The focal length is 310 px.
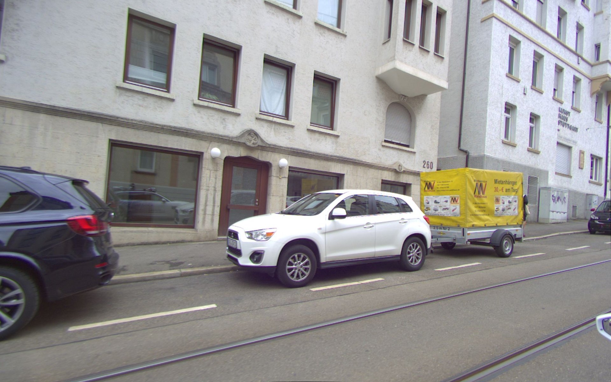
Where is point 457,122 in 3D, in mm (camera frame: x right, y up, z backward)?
(7478, 3433, -15695)

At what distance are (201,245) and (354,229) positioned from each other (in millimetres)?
4017

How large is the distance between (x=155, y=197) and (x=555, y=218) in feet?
65.2

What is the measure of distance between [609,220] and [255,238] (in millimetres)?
16304

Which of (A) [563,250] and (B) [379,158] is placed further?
(B) [379,158]

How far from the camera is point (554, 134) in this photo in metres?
18.0

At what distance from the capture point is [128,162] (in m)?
11.2

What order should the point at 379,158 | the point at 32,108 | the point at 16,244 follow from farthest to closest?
1. the point at 379,158
2. the point at 32,108
3. the point at 16,244

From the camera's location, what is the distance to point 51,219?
341 cm

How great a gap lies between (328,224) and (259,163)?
444 cm

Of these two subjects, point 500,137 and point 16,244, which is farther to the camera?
point 500,137

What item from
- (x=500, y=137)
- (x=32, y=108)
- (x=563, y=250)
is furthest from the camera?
(x=500, y=137)

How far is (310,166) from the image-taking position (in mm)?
9742

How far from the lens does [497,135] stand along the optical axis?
15.0m

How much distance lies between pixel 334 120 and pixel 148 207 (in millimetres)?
7693

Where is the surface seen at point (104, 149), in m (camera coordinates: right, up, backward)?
(-4.60, 0.94, -7.09)

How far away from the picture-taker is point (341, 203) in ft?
18.2

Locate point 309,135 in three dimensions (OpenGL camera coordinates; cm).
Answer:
(5, 172, -976)

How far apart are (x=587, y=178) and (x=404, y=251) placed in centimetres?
2167

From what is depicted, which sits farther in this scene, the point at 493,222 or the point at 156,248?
the point at 493,222

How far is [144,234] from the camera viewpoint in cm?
744

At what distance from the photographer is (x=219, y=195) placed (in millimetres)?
8560

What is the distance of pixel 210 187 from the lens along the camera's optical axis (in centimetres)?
816
